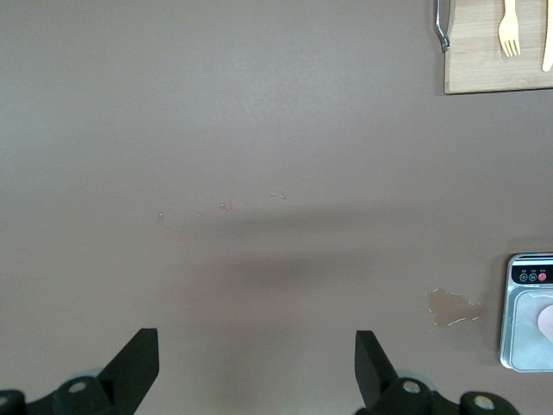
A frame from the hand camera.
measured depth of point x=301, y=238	22 in
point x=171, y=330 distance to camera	23 in
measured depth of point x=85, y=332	23 in
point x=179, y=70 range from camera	20 in
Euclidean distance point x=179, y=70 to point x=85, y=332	19 in
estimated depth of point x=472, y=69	19 in
